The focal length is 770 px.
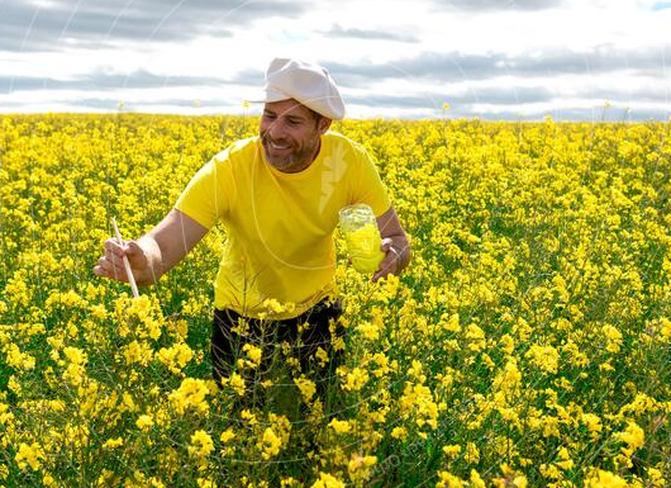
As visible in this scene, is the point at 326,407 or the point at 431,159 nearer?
the point at 326,407

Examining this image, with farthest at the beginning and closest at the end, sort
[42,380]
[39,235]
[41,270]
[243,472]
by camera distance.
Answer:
[39,235] → [41,270] → [42,380] → [243,472]

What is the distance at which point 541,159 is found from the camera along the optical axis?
10803mm

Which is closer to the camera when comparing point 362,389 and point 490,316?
point 362,389

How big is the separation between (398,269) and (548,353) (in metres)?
0.80

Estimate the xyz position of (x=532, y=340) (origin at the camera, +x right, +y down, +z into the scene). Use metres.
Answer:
(1.12, 0.54, 4.39)

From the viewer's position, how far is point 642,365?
4017 millimetres

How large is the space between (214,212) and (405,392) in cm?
117

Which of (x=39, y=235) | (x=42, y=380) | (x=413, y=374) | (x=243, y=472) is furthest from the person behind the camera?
(x=39, y=235)

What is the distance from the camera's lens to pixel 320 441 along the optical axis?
2965mm

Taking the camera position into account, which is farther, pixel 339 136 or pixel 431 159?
pixel 431 159

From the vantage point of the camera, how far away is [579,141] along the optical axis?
1283 cm

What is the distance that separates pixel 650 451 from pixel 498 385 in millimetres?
695

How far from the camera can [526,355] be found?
380 cm

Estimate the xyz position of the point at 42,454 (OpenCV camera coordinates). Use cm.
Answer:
(-105, 75, 279)

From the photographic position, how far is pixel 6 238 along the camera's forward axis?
6.69 metres

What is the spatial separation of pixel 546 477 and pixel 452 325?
0.76 meters

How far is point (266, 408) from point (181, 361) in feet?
2.26

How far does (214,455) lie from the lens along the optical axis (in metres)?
2.66

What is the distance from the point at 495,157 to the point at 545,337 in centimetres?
620

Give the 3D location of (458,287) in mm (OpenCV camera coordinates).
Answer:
(780, 270, 4867)

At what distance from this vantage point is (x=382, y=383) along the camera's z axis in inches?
132

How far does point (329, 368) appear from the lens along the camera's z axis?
11.2ft
